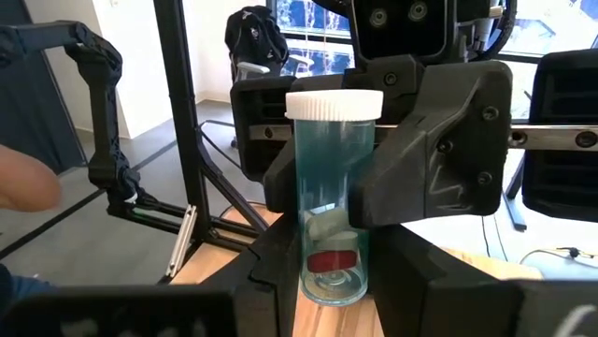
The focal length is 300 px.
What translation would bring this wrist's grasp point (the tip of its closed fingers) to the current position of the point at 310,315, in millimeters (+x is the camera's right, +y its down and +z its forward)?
(1, 263, 467)

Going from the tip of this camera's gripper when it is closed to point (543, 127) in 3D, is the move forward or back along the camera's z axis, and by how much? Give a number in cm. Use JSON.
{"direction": "forward", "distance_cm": 1.8}

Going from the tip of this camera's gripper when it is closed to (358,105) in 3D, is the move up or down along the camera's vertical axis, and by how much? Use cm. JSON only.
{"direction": "up", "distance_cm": 3.5}

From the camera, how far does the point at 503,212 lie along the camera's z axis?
224.3 centimetres

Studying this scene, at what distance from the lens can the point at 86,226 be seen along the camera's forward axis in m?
1.922

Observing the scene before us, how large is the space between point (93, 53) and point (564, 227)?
283.4 cm

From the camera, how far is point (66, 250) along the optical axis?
174.7 cm

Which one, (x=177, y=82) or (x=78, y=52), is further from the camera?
(x=78, y=52)

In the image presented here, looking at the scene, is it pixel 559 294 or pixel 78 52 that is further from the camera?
pixel 78 52

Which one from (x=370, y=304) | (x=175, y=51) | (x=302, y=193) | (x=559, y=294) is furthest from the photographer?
(x=370, y=304)

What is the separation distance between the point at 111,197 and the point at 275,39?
232.4 cm

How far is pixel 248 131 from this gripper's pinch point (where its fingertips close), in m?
0.111

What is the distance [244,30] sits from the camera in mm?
2602

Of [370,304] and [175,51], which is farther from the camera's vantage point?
[370,304]

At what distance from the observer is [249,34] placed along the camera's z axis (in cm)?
261.0

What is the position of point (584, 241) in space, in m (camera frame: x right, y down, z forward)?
(1.896, 0.490, 2.029)

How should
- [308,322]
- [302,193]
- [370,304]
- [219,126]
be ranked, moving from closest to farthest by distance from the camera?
1. [302,193]
2. [308,322]
3. [370,304]
4. [219,126]

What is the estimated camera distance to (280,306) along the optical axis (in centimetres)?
6.3

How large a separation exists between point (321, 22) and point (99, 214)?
2.494 m

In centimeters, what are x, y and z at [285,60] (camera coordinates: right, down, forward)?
(-17.5, -100.0, 279.4)

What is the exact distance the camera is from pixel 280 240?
0.079 meters

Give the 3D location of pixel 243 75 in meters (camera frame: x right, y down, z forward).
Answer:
(-0.520, -0.795, 2.575)

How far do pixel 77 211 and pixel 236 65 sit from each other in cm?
162.0

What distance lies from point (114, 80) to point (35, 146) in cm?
212.0

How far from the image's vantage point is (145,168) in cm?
248.3

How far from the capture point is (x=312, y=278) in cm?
9.3

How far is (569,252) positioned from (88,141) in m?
3.894
